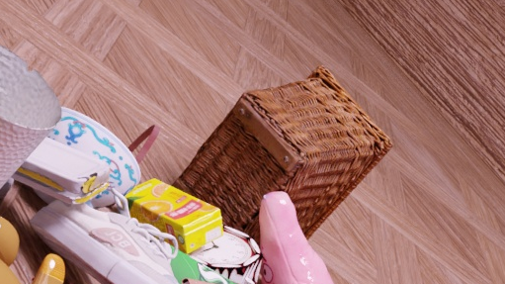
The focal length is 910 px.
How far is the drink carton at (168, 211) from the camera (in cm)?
110.2
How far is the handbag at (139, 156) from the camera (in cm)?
113.4
